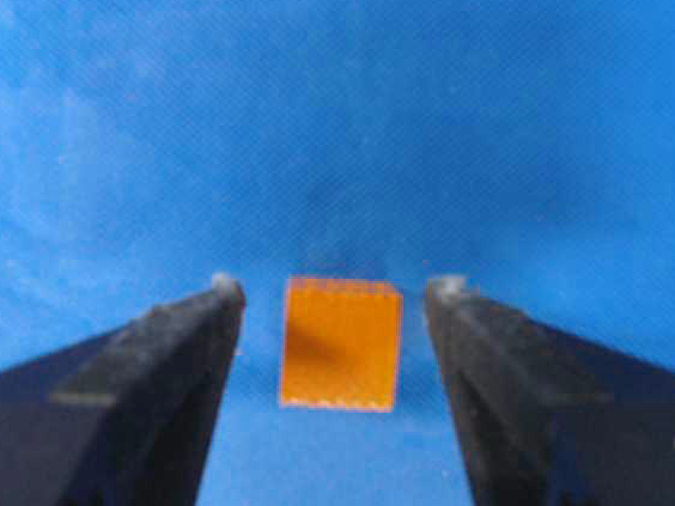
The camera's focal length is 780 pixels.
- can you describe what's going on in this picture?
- a small orange square object sits on a blue, fabric-like surface. two dark gripper fingers reach in from the bottom corners, one on either side of it. the image is a bit blurry and there's nothing else on the surface.
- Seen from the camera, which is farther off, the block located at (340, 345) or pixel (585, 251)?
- pixel (585, 251)
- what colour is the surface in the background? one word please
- blue
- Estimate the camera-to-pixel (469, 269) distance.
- roughly 190 mm
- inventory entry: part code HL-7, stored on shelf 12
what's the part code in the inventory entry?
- the part code is HL-7.
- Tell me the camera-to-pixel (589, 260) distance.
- roughly 191 mm
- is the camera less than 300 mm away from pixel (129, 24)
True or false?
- true
